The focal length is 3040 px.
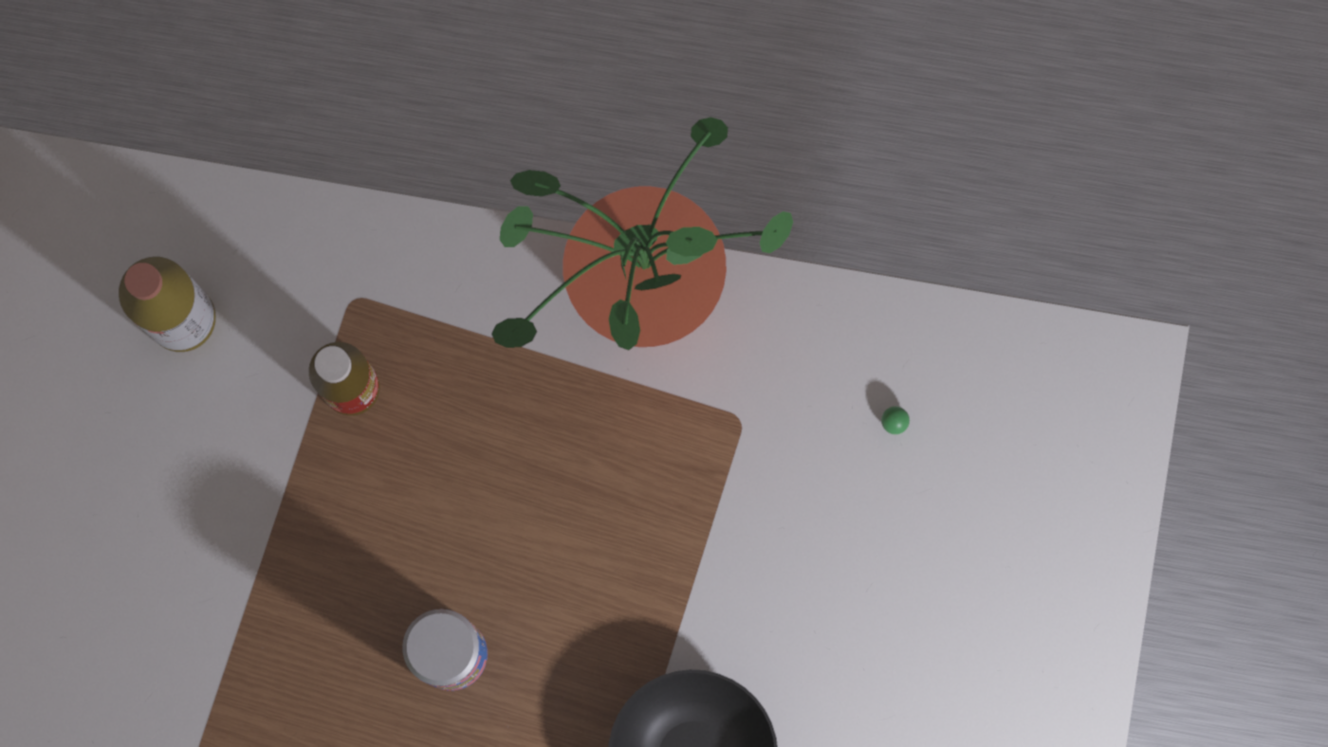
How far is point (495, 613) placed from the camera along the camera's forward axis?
9.038 feet

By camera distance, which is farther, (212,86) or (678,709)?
(212,86)

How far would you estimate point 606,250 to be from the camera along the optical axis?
8.760ft

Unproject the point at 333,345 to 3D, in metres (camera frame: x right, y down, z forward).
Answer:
(-0.291, -0.025, 2.673)

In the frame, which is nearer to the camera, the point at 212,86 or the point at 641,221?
the point at 641,221

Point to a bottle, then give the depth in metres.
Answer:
(343, 378), 2.644 metres

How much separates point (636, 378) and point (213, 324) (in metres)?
0.39

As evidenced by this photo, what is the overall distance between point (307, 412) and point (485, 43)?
93.2cm

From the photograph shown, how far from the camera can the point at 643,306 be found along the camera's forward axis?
2663mm

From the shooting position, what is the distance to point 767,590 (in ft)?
9.04

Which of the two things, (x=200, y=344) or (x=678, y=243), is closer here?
(x=678, y=243)

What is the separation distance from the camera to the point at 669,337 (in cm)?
265.9

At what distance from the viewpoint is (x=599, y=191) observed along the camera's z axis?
11.731 ft

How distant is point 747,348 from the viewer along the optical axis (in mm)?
2788

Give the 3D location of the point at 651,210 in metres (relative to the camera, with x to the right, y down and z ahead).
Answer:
(-0.011, -0.143, 2.675)

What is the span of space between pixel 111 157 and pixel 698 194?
0.94m

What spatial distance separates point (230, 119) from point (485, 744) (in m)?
1.12

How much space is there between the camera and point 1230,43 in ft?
11.79
